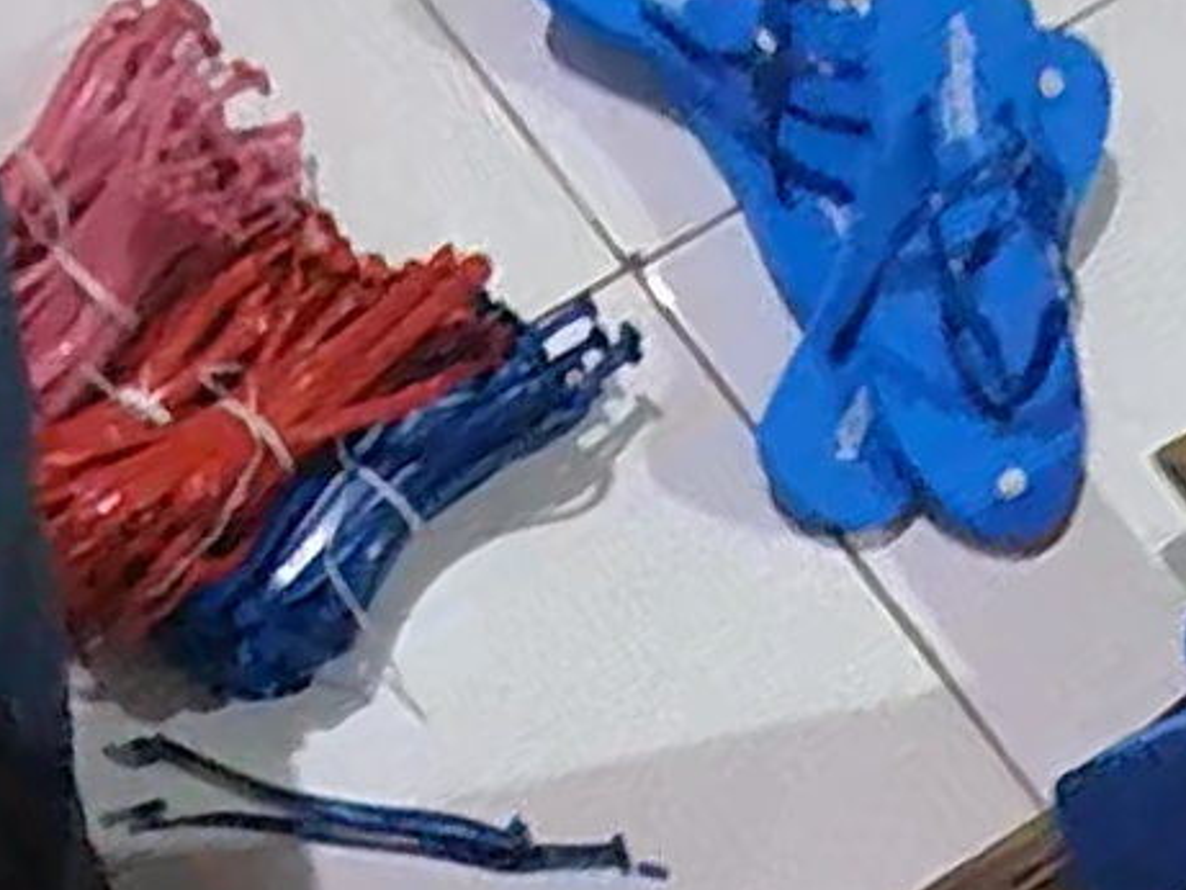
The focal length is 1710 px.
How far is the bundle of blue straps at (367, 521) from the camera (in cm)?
71.1
